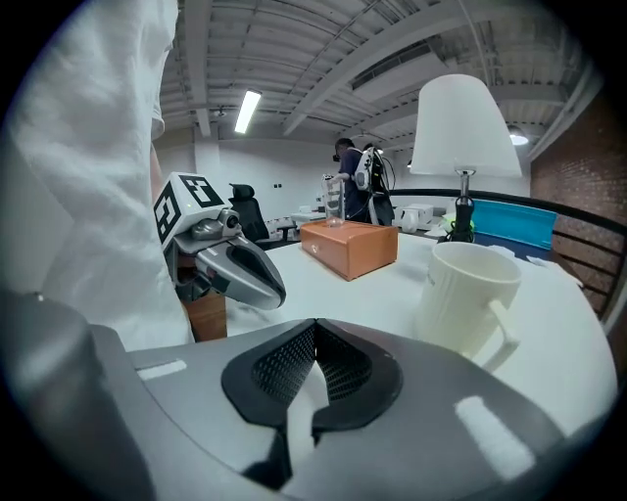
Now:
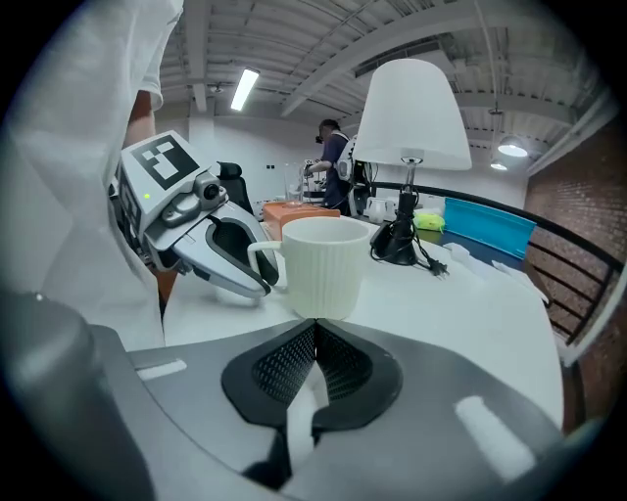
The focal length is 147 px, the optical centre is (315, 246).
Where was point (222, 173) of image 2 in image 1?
[235, 195]
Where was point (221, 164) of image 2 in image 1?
[234, 186]
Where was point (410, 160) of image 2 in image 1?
[464, 173]
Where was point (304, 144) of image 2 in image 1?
[308, 161]
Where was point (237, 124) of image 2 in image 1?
[241, 147]
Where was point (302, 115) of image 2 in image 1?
[303, 133]
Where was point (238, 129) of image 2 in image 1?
[243, 151]
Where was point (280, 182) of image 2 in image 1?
[289, 200]
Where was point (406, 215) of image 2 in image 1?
[463, 227]
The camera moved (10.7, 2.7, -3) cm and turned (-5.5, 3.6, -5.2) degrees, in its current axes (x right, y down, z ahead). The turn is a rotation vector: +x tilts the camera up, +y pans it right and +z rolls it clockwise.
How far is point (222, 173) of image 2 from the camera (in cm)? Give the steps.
In image 1: (235, 195)
Lens distortion: too large to triangulate
Estimated depth ~ 122.2 cm
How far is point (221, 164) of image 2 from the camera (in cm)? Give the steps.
In image 1: (234, 186)
Lens distortion: too large to triangulate
Estimated depth ~ 118.7 cm
